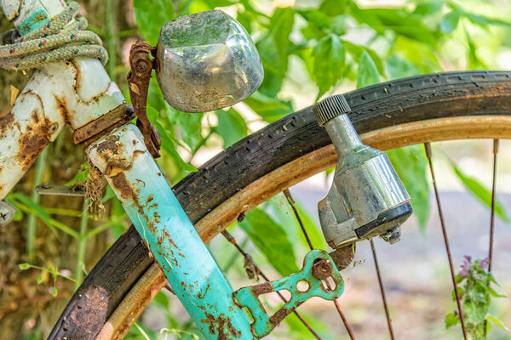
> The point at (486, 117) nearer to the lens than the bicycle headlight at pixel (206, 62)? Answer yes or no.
no
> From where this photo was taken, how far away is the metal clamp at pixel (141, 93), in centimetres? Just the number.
66.2
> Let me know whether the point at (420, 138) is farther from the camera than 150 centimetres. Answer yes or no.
no
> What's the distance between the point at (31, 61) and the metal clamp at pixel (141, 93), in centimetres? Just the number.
9.7
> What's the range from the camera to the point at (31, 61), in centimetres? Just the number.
67.3
